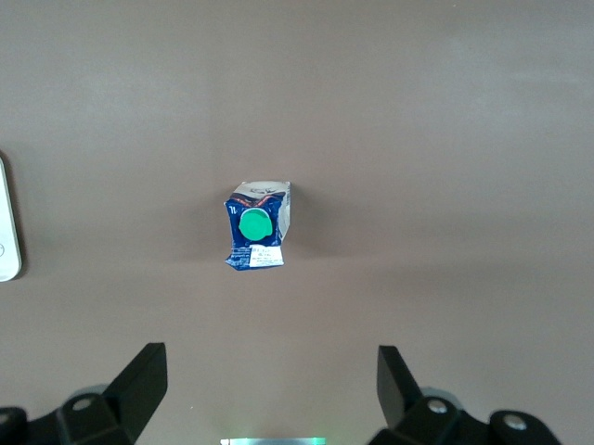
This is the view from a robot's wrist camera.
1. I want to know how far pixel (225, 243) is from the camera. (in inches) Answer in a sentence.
Its depth is about 22.8 inches.
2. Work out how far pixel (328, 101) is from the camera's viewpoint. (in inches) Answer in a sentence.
It's roughly 20.9 inches from the lens.
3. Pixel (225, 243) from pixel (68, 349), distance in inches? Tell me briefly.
Straight line: 13.5 inches.
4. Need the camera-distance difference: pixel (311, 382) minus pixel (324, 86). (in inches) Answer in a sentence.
It's 4.3 inches deeper.
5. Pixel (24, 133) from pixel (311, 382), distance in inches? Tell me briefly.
Around 24.2 inches.
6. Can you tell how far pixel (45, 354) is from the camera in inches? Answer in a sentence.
It's 24.4 inches away.
